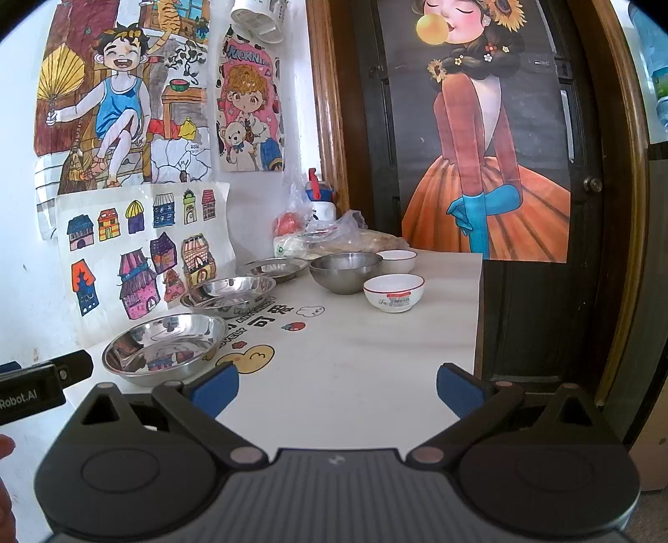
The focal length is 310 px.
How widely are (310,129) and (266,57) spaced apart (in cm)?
26.7

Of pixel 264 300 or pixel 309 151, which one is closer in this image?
pixel 264 300

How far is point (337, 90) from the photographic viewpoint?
0.771 m

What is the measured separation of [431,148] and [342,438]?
3.171ft

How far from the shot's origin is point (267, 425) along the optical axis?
0.234 m

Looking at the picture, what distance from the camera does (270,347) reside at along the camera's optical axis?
0.363 m

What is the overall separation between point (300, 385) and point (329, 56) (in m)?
0.902

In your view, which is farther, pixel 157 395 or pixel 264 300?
pixel 264 300

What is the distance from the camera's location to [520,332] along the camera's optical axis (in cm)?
100.8

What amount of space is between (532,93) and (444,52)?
32.4 cm

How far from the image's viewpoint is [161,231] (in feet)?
1.572

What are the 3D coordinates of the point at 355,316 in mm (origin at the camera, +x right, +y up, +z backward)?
(26, -37, -433)

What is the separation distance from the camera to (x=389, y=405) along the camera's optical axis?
24.8 centimetres

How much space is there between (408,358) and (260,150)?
2.099 ft

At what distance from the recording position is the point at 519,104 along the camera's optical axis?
2.448 ft

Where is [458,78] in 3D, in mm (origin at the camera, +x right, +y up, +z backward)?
(403, 702, -794)

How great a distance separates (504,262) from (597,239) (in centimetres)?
37.4

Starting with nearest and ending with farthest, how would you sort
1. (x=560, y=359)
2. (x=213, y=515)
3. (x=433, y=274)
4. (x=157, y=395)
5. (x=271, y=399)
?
1. (x=213, y=515)
2. (x=157, y=395)
3. (x=271, y=399)
4. (x=433, y=274)
5. (x=560, y=359)

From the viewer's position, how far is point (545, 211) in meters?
0.837

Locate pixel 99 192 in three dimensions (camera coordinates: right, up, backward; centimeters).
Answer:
(-37.0, 15.2, -35.9)

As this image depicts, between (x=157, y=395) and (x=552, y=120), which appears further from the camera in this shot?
(x=552, y=120)

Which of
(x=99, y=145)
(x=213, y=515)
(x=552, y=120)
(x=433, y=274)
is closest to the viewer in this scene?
(x=213, y=515)

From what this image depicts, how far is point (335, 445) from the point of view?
0.685 ft
